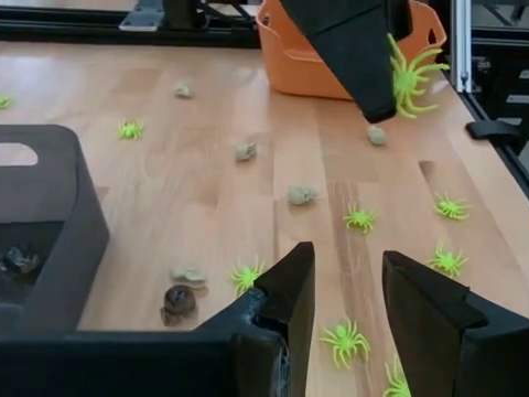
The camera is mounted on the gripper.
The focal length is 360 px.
Relative to where the gripper currently aims, the orange tray located at (300, 75) lies 3 centimeters left and 5 centimeters up.
Depth-wise, along the approach, the green spider located at (346, 340) lies in front of the fingers by 8 centimeters.
The camera sees the orange tray located at (300, 75) at a depth of 40 centimeters.
Aiming the end effector at the green spider located at (346, 340) requires, in the camera image, a move down.
